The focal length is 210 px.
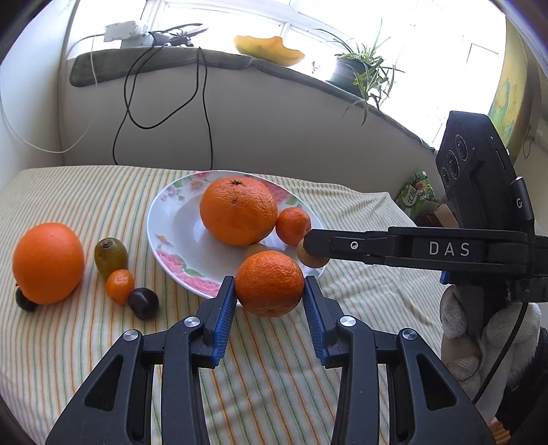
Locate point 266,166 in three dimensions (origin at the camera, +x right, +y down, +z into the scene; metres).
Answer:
(-0.008, -0.163, 0.543)

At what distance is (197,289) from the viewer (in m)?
0.134

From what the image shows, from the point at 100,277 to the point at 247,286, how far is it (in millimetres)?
143

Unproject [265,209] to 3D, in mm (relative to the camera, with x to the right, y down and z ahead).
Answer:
(-4, -16, 184)

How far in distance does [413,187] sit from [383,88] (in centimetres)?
51.3

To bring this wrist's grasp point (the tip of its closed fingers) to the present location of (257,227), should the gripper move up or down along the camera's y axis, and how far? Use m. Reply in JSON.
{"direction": "up", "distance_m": 0.034}

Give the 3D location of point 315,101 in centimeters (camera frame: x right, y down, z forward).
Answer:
(11.1, -30.8, 43.9)

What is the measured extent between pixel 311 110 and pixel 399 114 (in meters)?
1.373

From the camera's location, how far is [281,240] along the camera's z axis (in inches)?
8.28

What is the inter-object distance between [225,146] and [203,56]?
0.229 m

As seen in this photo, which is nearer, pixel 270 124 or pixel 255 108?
pixel 255 108

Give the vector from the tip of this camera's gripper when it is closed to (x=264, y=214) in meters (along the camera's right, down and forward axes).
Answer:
(-0.004, -0.046, 0.053)

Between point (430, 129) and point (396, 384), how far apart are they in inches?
84.96

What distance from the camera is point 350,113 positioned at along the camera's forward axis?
0.479m

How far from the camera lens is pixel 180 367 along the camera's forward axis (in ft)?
0.169

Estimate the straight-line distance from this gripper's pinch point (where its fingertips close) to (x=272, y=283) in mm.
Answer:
30

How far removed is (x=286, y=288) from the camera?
10.3 cm

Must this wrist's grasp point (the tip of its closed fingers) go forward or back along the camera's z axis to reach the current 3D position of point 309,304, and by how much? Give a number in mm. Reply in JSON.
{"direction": "back", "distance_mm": 32}

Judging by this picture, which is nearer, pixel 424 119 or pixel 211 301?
pixel 211 301

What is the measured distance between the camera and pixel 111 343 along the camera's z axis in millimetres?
103

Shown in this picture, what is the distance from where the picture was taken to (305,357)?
0.145 metres

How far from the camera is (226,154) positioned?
1.618ft

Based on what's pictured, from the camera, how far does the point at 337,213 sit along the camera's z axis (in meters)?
0.320

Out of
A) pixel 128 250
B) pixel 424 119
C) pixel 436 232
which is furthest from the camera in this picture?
pixel 424 119

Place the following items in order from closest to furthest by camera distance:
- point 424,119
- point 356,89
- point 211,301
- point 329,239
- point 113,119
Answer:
point 211,301 → point 329,239 → point 113,119 → point 356,89 → point 424,119

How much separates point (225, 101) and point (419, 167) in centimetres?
76.9

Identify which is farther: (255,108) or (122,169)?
(255,108)
